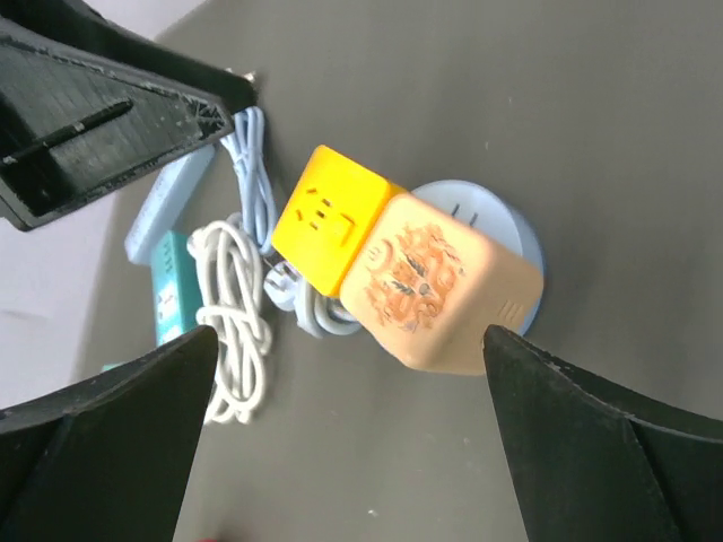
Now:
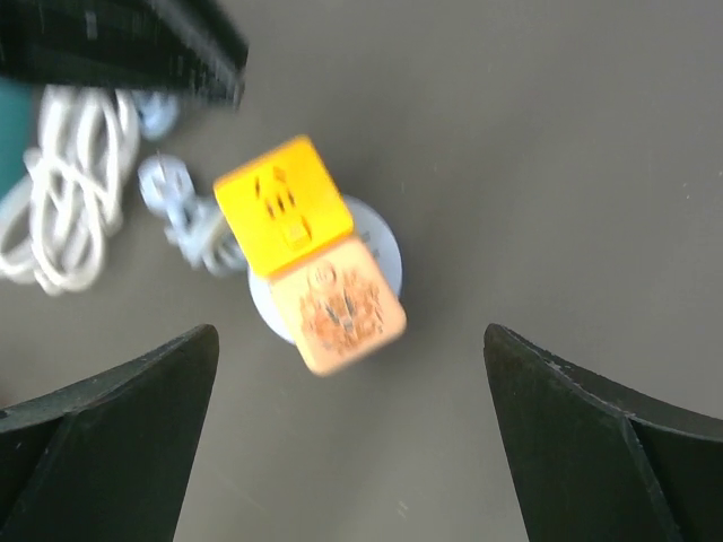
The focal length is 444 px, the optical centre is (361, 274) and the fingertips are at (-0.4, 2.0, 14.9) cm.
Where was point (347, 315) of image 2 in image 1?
[420, 279]
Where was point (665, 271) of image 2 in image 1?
out of view
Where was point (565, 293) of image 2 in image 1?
out of view
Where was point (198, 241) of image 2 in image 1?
[301, 305]
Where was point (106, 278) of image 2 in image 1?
[280, 392]
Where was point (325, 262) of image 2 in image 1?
[377, 238]
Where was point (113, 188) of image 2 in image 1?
[250, 308]
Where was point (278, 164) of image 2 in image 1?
[308, 184]
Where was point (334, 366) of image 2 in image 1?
[429, 346]
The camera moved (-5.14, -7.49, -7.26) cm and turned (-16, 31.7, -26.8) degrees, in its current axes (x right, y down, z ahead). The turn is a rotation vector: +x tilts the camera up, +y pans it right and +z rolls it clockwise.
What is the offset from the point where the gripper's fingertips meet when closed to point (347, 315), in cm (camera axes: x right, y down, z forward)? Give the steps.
In image 1: (420, 279)
Lens distortion: small
With the camera's turn undone = (420, 279) rotated by (16, -31.7, 26.8) degrees = (191, 115)
Parallax in y = 115 - 315 = -200 px
Pixels from centre = 115 - 274 = -159 px
Depth = (focal length · move down - pixels from centre · move ahead) / parallax = (444 · (-7.49) - (-159) · (-7.26)) / (-200) = (-3325.56 - 1154.34) / (-200) = -4479.9 / (-200) = 22.4 cm
Right of the camera = (x - centre x) · depth / focal length = (347 - 361) · 22.4 / 444 = -0.7 cm
Down from the camera = (y - centre y) · depth / focal length = (315 - 274) · 22.4 / 444 = 2.1 cm
From the fingertips = (right, down, depth) - fingertips = (-0.7, 2.1, 22.4) - (-0.4, 2.0, 14.9) = (-0.3, 0.1, 7.5) cm
Between the fingers? no
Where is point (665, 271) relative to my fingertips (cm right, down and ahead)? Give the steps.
In image 1: out of view, so can't triangulate
Depth by eye ≈ 30.0 cm
Right of the camera ≈ 20.9 cm
Down from the camera ≈ -0.2 cm
From the fingertips = (right, down, depth) - fingertips = (20.9, -0.2, 30.0) - (-0.4, 2.0, 14.9) = (21.3, -2.2, 15.1) cm
Between the fingers? no
